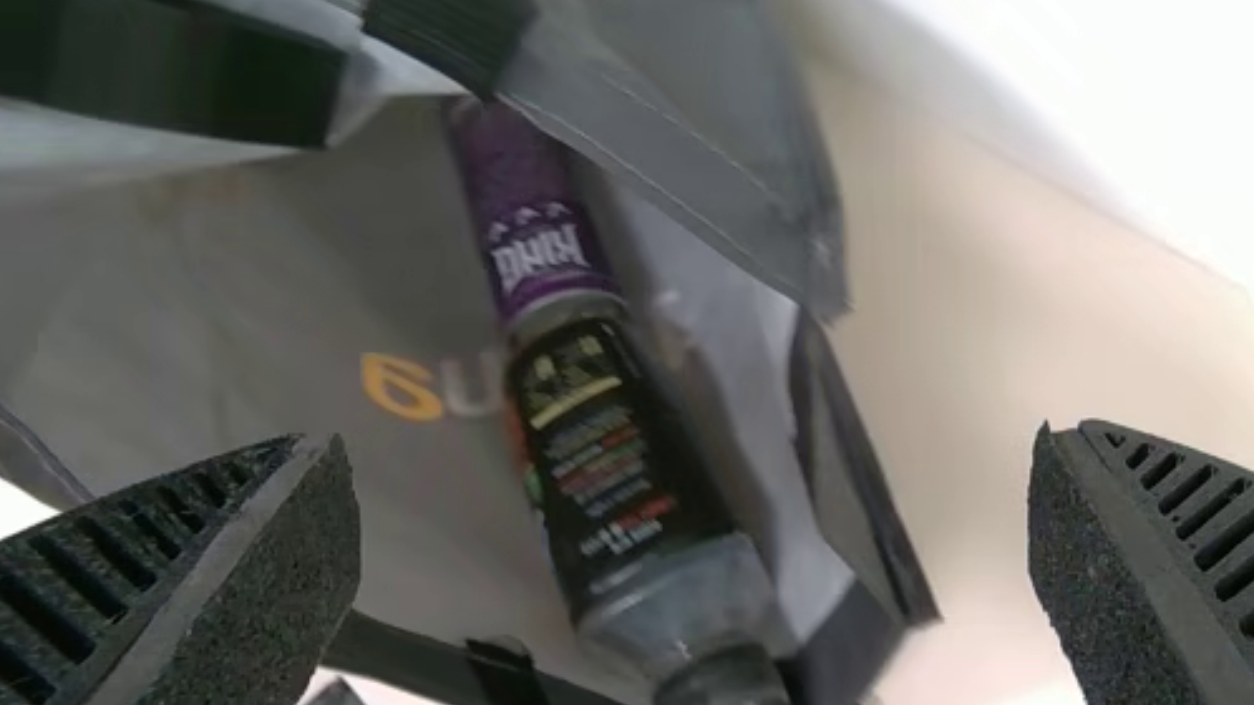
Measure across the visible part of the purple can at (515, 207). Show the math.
True span ≈ 4.4 cm
Opposite edges: (474, 219), (571, 192)
Apparent span = √((571 - 474)² + (219 - 192)²) = 101 px
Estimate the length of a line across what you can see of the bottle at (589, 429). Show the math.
True span ≈ 5.8 cm
Opposite edges: (524, 461), (669, 391)
Apparent span = √((669 - 524)² + (461 - 391)²) = 161 px
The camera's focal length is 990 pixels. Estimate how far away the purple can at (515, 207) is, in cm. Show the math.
Distance = focal length × true span / apparent span = 990 × 4.4 / 101 = 43.1 cm
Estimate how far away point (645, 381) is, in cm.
37.0
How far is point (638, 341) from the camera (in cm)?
39.3
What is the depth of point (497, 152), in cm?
44.9
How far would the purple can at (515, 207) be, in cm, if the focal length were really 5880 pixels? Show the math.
Distance = focal length × true span / apparent span = 5880 × 4.4 / 101 = 256.2 cm
